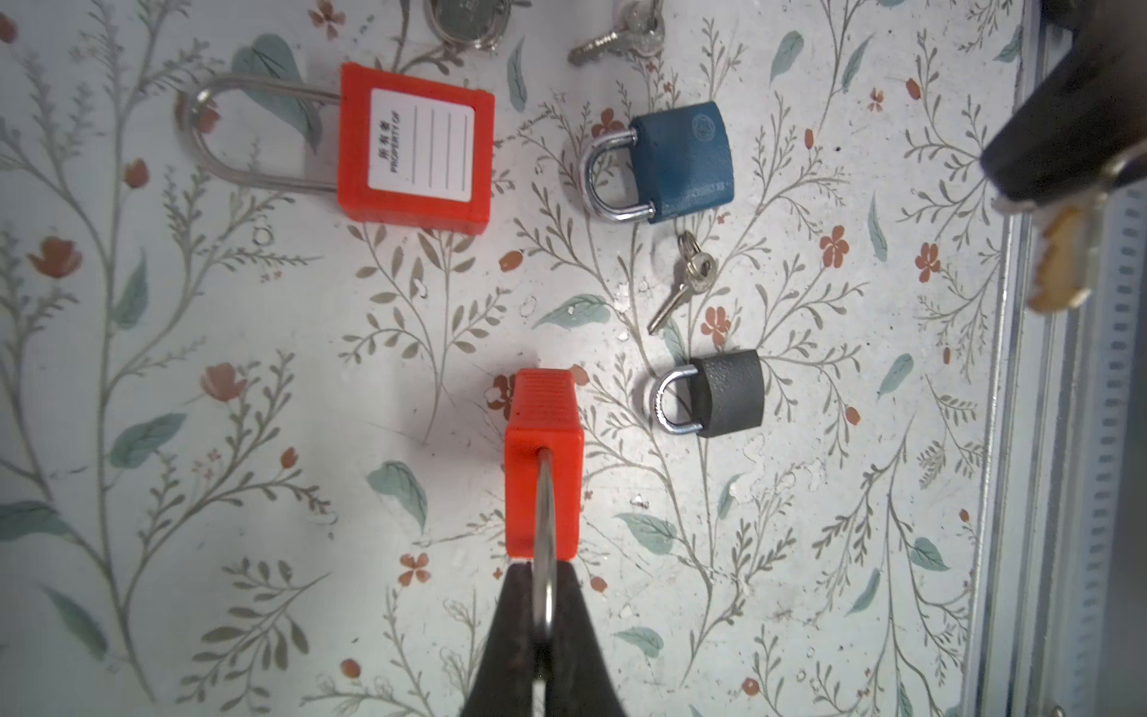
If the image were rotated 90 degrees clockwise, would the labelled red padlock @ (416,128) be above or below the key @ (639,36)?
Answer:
above
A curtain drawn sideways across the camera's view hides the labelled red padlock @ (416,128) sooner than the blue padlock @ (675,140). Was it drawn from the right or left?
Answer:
left
